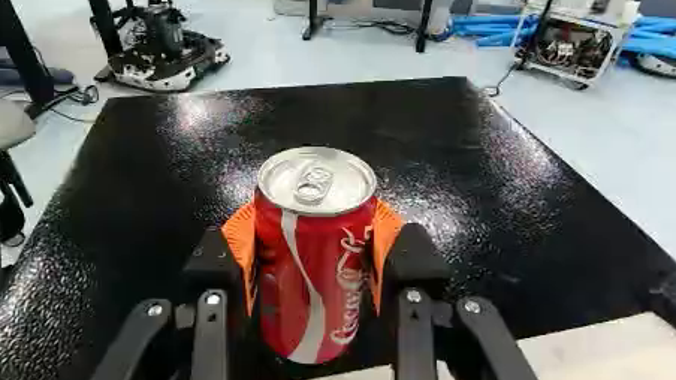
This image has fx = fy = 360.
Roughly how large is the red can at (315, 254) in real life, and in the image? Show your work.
Actual size ~ 11.2 cm
Endpoints: (315, 147), (315, 362)
Apparent size = 362 - 147 = 215 px
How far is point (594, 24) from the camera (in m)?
2.117
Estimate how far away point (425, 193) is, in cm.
30.6
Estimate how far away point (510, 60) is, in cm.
263.9
